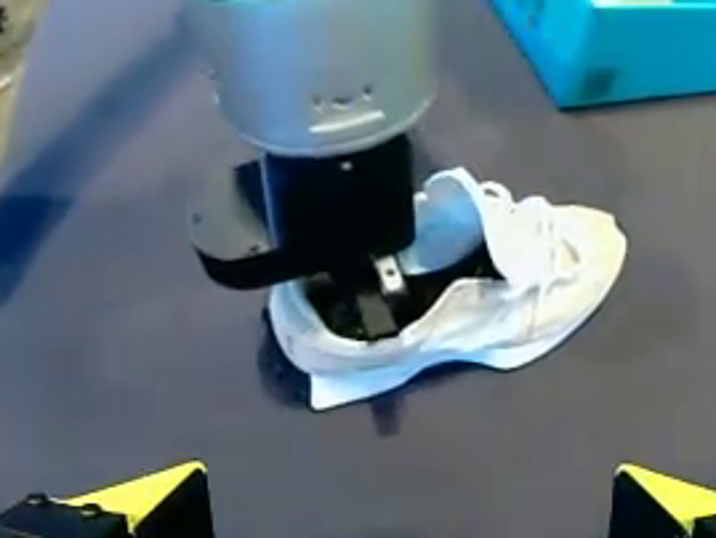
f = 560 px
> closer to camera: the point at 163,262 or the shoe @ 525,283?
Going with the shoe @ 525,283.
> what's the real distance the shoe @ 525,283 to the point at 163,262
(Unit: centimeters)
Estimated: 31.7 centimeters.
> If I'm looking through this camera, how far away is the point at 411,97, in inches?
Roughly 8.1 inches from the viewpoint.
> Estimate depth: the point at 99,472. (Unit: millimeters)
Depth: 401 millimeters.
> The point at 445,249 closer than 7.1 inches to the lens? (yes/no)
No
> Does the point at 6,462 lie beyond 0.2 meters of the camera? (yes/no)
Yes
